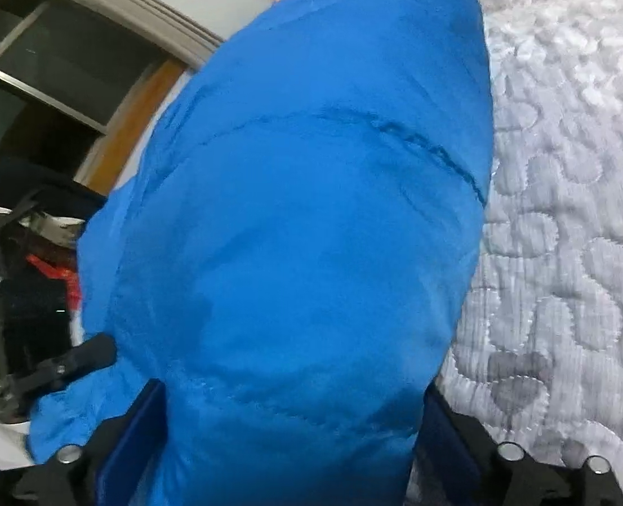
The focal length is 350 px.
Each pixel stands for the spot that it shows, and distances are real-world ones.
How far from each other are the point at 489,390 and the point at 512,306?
32 mm

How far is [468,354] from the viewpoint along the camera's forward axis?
0.117 m

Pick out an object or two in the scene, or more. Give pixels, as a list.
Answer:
- quilted bed (616, 242)

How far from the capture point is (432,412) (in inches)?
3.48

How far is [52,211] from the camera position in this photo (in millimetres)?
1066

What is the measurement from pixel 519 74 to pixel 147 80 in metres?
2.173

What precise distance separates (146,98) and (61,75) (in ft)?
1.872

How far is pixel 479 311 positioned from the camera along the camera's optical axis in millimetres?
121

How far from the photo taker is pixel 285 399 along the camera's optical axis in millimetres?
73

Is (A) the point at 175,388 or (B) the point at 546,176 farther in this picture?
(B) the point at 546,176

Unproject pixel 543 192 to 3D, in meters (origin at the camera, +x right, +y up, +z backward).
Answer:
(0.094, 0.027, -0.116)

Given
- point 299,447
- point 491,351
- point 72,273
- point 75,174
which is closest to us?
point 299,447

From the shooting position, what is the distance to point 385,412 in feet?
0.261

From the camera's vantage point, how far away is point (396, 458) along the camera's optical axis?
0.080m

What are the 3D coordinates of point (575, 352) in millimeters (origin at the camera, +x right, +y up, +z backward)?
(87, -29, -85)

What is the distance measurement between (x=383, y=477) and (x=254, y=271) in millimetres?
66

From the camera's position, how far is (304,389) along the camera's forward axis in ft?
0.240

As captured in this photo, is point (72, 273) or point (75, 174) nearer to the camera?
point (72, 273)
